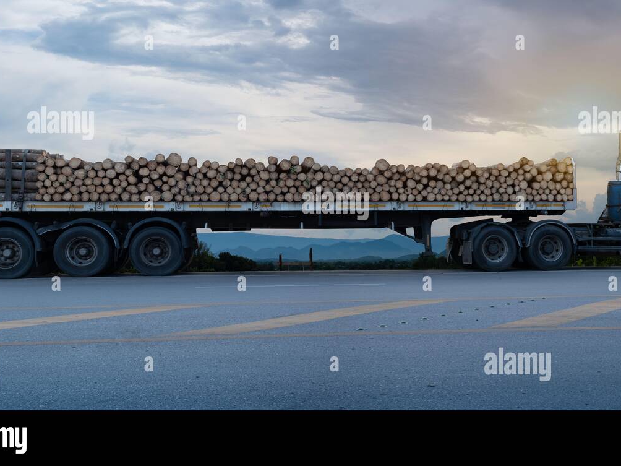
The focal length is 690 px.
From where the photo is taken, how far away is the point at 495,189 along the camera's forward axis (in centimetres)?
1890

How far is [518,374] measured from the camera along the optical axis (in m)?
5.09

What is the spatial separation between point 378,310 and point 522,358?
3449 mm

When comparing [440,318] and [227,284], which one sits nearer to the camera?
[440,318]

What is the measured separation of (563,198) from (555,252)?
1.68m

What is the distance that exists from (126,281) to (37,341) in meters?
8.82

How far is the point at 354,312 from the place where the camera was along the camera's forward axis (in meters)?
8.68

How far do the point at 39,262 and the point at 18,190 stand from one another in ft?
6.43

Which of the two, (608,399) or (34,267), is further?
(34,267)

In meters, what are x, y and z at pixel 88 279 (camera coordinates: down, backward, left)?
(1.08, -16.21, 5.17)

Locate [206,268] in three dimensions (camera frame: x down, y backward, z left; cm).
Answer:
(129, -2481, 374)

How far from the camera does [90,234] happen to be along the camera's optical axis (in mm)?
17113

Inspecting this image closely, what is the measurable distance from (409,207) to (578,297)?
8.53m

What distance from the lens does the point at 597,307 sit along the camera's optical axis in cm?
894

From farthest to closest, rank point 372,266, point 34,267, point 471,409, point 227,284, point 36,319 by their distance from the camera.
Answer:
1. point 372,266
2. point 34,267
3. point 227,284
4. point 36,319
5. point 471,409

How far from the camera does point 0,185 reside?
17.6 meters

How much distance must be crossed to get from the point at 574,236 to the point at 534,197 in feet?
4.99

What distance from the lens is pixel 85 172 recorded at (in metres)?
17.9

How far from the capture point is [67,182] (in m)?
17.7

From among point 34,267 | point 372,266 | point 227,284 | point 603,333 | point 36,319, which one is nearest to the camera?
point 603,333

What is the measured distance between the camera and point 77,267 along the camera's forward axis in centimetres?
1711

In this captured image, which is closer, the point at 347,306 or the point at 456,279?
the point at 347,306

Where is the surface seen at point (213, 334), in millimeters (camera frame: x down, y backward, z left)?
(1015, -6903, 967)
